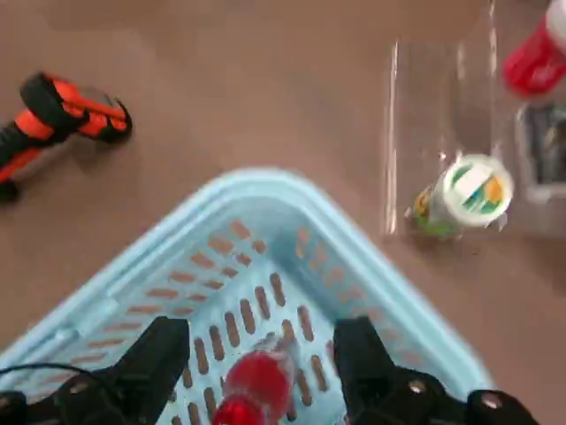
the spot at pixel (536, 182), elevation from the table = 11.0 centimeters
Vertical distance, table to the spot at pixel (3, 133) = 7.0 centimeters
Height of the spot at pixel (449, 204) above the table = 11.1 centimeters
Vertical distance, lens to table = 38.8 centimeters
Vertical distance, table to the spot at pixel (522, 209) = 9.0 centimeters
